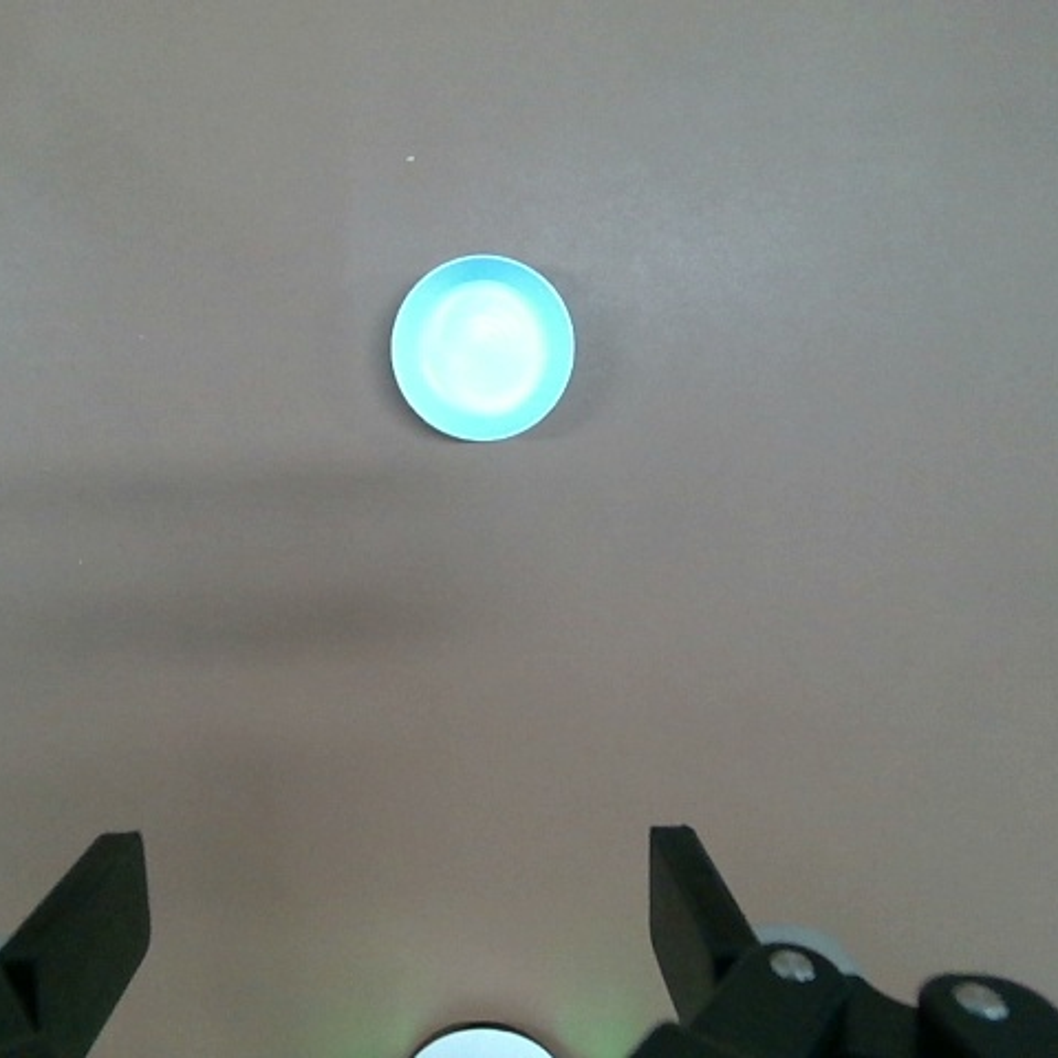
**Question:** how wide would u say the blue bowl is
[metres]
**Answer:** 0.123 meters

